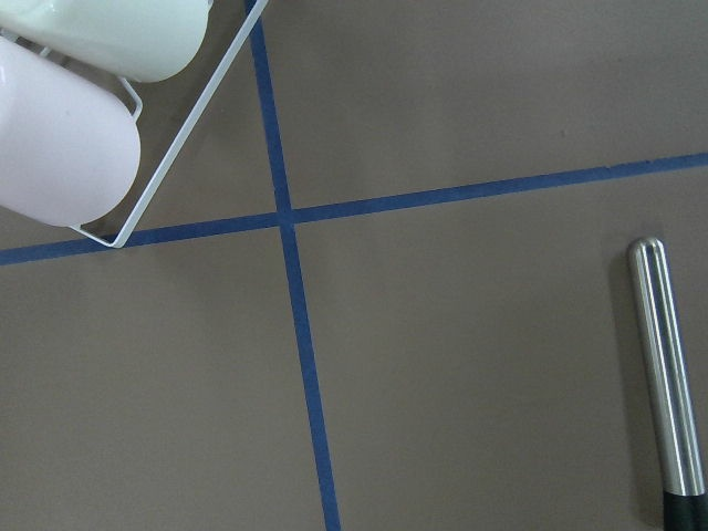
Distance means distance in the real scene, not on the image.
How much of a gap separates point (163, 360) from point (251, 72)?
20.2cm

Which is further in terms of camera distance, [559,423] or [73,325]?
[559,423]

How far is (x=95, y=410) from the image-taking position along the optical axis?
33.4 cm

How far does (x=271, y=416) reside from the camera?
343 mm

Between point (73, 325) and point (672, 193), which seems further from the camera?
point (672, 193)

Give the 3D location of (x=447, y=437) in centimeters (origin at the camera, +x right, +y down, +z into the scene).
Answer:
(6.4, 11.6, 35.2)

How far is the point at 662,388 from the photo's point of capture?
360 mm

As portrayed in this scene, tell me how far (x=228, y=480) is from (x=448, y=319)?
18.2 cm

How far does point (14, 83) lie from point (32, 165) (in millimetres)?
32

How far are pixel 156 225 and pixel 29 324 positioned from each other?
103 millimetres

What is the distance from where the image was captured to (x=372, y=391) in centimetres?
34.9

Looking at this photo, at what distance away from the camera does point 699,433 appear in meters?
0.365

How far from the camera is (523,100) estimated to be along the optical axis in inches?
14.40

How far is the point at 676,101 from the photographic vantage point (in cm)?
37.5

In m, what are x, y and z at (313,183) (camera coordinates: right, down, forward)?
(-0.028, -0.058, 0.352)

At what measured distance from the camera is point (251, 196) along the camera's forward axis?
1.141ft

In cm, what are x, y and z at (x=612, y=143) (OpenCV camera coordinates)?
(18.5, -9.0, 37.0)

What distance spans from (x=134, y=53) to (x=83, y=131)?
0.047m

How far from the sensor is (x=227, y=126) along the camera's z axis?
1.143 ft

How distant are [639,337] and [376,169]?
221mm

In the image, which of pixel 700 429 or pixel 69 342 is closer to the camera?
pixel 69 342
